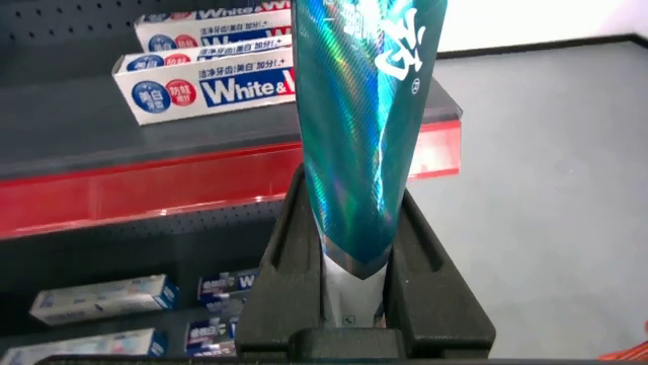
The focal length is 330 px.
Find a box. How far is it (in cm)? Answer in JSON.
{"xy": [143, 294], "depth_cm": 56.7}
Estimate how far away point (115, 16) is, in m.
0.429
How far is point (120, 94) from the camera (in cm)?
30.6
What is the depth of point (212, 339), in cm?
49.1
